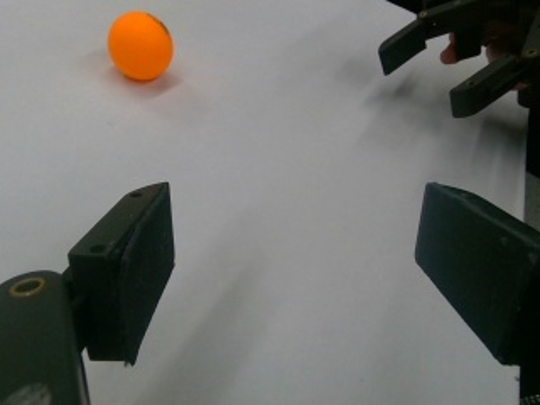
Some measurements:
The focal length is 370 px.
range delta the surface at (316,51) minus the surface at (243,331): 17.5cm
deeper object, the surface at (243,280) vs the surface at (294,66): the surface at (294,66)
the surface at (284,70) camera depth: 29.7cm
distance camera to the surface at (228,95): 25.6cm
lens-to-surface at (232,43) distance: 30.1cm
